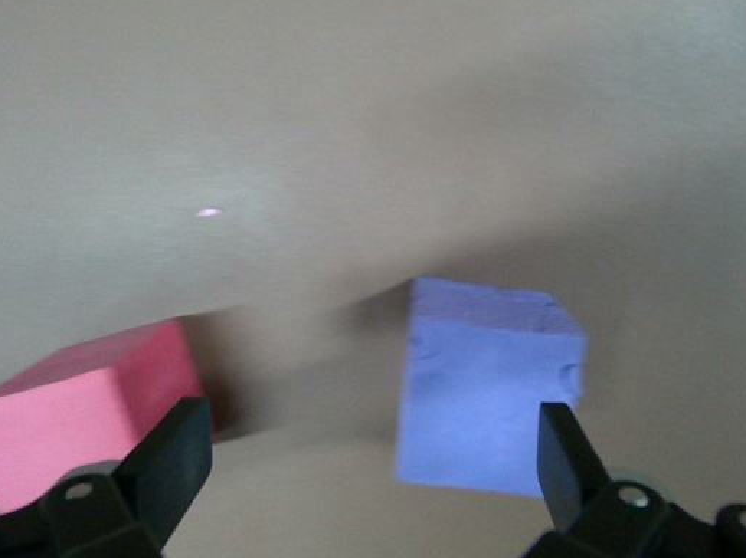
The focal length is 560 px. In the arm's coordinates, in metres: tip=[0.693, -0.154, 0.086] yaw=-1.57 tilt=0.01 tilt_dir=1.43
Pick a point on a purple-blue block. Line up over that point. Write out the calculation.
Purple-blue block: at (497, 353)
Where the gripper would land: (391, 337)
Offset right in the image ≈ 0.041 m
Offset up in the image ≈ 0.011 m (measured parallel to the ground, though from here the point appears below the landing spot)
Image right, in the arm's axes = (cos(yaw), sin(yaw)) = (cos(-1.57), sin(-1.57)) = (0.001, -1.000)
Image up, in the arm's axes = (-sin(yaw), cos(yaw)) = (1.000, 0.001)
Move = offset right × image right + offset up × image up = 0.041 × (0.001, -1.000) + 0.011 × (1.000, 0.001) = (0.011, -0.041) m
Goal = tip + move = (0.693, -0.154) + (0.011, -0.041) = (0.704, -0.195) m
Distance to move = √(0.011² + (-0.041)²) = 0.042 m
Already lined up (within 0.02 m)? 0.042 ≥ 0.02, so no
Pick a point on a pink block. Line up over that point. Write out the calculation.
Pink block: at (84, 406)
Where the gripper would land: (391, 337)
Offset right in the image ≈ -0.109 m
Offset up in the image ≈ -0.007 m
Image right, in the arm's axes = (cos(yaw), sin(yaw)) = (cos(-1.57), sin(-1.57)) = (0.001, -1.000)
Image up, in the arm's axes = (-sin(yaw), cos(yaw)) = (1.000, 0.001)
Move = offset right × image right + offset up × image up = -0.109 × (0.001, -1.000) + (-0.007) × (1.000, 0.001) = (-0.007, 0.109) m
Goal = tip + move = (0.693, -0.154) + (-0.007, 0.109) = (0.686, -0.045) m
Distance to move = √((-0.007)² + 0.109²) = 0.109 m
Already lined up (within 0.02 m)? 0.109 ≥ 0.02, so no
